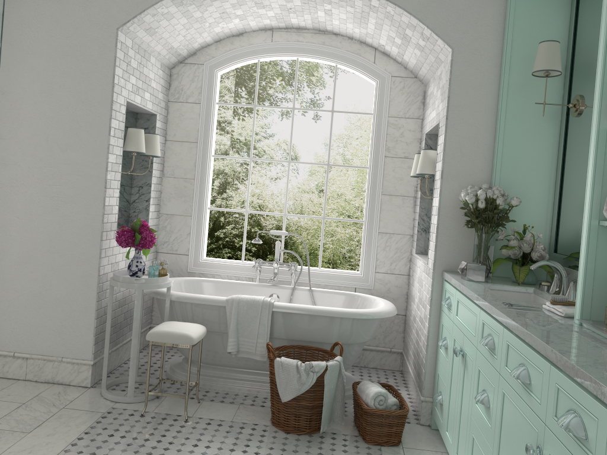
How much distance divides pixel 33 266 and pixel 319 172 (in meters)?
6.68

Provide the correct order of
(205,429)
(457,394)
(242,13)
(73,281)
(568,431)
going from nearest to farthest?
(568,431) < (457,394) < (205,429) < (73,281) < (242,13)

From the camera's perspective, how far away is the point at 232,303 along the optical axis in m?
4.01

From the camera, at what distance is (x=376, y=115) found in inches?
198

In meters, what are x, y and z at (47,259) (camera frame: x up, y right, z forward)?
(-0.42, -1.97, 4.04)

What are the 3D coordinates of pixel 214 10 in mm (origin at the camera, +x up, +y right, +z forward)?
(1648, -748, 4434)

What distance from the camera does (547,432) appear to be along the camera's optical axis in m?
1.81

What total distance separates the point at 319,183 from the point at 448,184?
21.1 feet

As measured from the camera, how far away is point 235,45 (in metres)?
5.14

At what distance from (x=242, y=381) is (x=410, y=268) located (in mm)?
1891

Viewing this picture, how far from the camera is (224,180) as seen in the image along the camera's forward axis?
10.3 metres

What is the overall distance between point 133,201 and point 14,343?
1547 millimetres

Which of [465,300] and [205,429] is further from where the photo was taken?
[205,429]

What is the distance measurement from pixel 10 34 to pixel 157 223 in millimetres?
2041

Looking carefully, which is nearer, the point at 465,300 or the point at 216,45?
the point at 465,300

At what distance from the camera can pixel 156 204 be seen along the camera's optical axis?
16.7 ft

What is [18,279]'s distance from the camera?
13.3 feet

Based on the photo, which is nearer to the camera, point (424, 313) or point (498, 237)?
point (498, 237)

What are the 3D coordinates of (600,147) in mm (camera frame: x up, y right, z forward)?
(245, 1260, 2231)

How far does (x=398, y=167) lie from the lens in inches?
198

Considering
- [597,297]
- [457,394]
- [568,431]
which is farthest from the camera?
[457,394]

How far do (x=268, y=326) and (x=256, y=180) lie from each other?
6.48 metres

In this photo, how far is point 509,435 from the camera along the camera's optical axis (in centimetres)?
219
